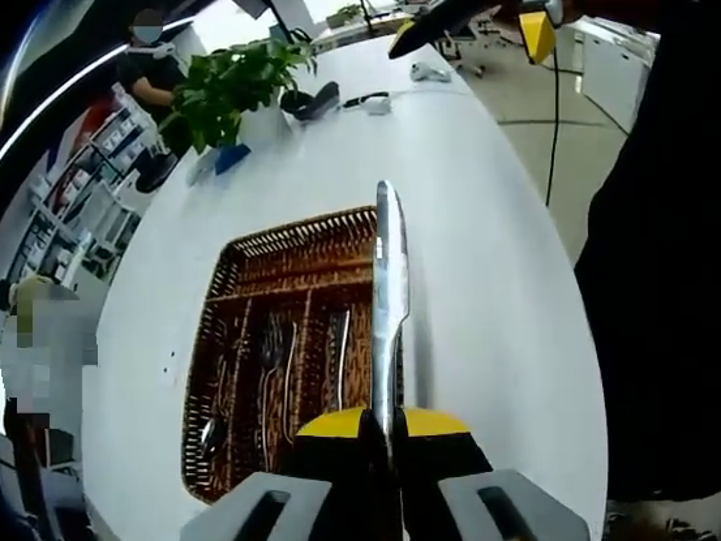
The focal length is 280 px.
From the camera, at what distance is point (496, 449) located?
0.185m

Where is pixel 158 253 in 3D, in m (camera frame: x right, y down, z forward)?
(-0.541, -0.057, 0.589)

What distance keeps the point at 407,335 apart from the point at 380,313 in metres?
0.148

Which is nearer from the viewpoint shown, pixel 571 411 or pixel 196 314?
pixel 571 411

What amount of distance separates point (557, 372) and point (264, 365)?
1.061 ft

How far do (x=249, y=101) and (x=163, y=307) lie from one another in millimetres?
491

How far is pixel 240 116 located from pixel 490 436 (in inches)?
29.75

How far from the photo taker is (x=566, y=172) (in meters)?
1.121

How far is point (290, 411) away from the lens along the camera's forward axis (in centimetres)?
26.3

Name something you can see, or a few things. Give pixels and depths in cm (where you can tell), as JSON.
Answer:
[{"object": "wicker tray", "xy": [235, 363]}, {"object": "knife", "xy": [385, 297], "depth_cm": 14.1}, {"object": "white counter", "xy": [476, 232], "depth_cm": 31.3}]

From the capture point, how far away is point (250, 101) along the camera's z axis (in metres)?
0.517

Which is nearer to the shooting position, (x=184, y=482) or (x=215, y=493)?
(x=184, y=482)

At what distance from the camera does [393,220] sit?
169 millimetres

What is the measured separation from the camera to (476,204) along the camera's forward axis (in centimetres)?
33.6

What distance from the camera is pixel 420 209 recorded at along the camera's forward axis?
36.0 cm

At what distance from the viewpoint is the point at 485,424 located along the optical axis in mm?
202

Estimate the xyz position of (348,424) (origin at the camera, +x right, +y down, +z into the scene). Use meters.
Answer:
(-0.005, 0.055, 0.088)

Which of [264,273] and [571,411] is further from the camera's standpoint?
[264,273]
